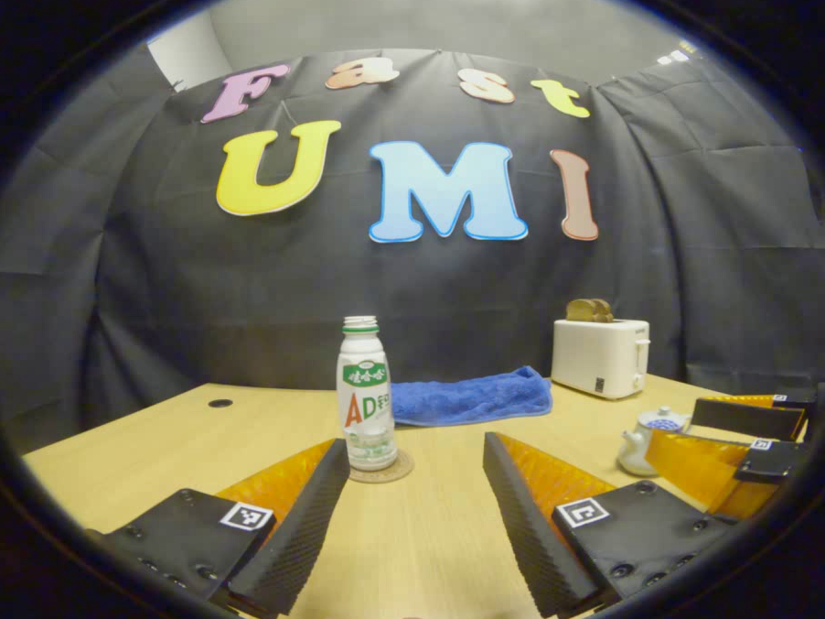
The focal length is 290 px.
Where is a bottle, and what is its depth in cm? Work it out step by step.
Location: (360, 371)
Endpoints: (338, 395), (389, 390)
Size in pixels = √((389 − 338)² + (395 − 390)²) = 51 px
Actual size ≈ 5.6 cm
Distance = focal length × actual size / size in pixels = 290 × 5.6 / 51 = 31.8 cm
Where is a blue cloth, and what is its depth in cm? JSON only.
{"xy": [511, 394], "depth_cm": 50.4}
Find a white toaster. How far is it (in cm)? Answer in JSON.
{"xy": [601, 348], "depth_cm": 48.1}
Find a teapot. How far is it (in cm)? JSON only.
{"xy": [633, 447], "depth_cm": 22.0}
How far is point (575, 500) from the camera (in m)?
0.070
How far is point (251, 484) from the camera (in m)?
0.086
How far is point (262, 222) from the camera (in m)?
0.620
